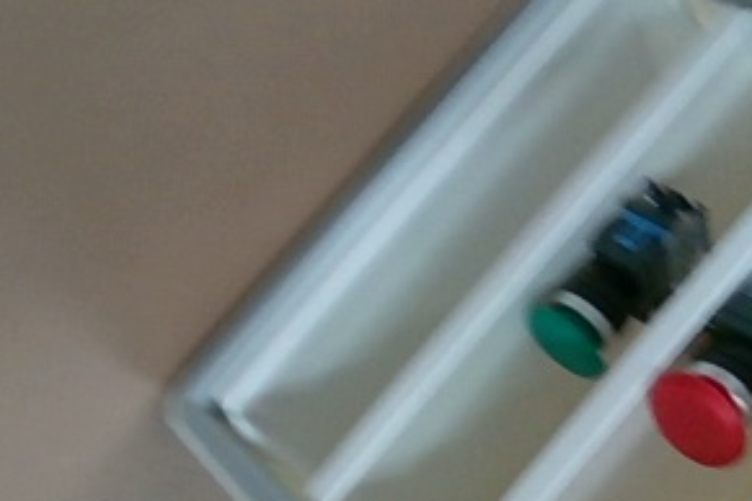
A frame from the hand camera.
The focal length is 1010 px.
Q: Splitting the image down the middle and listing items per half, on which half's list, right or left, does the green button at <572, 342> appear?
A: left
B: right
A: B: right
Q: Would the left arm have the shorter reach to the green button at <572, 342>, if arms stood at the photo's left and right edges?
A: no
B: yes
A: A: no
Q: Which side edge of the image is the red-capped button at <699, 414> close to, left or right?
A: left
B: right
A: B: right
